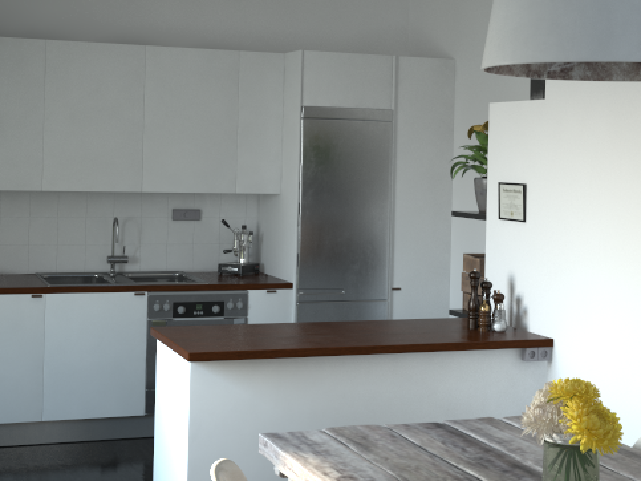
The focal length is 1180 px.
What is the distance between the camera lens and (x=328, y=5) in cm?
808

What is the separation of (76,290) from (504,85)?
110 inches

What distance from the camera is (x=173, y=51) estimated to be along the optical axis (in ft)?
23.8

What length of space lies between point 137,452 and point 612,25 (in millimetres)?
4791

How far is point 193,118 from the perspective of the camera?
734 centimetres

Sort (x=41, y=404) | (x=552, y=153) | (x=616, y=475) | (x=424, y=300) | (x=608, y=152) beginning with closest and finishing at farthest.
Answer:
1. (x=616, y=475)
2. (x=608, y=152)
3. (x=552, y=153)
4. (x=41, y=404)
5. (x=424, y=300)

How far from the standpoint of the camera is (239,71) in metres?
7.42

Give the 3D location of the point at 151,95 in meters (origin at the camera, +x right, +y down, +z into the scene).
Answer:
(-1.04, -0.90, 7.24)

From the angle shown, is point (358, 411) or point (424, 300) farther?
point (424, 300)

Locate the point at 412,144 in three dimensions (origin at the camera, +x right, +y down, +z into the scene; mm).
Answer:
(591, -621, 7561)

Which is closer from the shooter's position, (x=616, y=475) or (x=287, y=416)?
(x=616, y=475)

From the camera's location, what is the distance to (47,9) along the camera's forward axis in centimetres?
743

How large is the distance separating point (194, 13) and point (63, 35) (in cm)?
87

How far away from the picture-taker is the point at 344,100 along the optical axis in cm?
737

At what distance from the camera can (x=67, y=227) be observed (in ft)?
24.9

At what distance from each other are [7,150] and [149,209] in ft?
3.67

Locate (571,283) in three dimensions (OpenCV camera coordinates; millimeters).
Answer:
(1104, 188, 5181)

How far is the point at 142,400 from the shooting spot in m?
7.08

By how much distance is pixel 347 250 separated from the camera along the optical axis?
24.4ft

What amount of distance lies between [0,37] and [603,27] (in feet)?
16.3

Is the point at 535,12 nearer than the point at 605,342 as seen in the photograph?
Yes

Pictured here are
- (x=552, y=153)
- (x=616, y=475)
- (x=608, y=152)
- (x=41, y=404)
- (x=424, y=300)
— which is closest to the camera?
(x=616, y=475)

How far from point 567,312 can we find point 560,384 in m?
2.20
